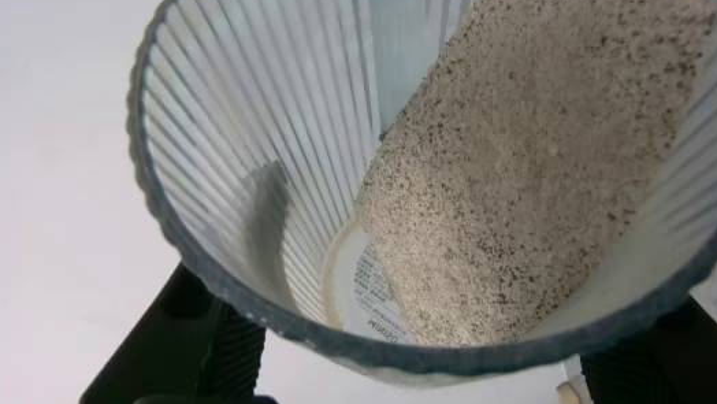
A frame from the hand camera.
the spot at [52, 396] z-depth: 54.1 centimetres.
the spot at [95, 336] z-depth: 51.1 centimetres.
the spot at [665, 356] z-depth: 7.0 centimetres.
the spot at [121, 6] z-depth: 34.7 centimetres.
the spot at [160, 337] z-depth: 7.6 centimetres.
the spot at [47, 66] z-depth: 36.1 centimetres.
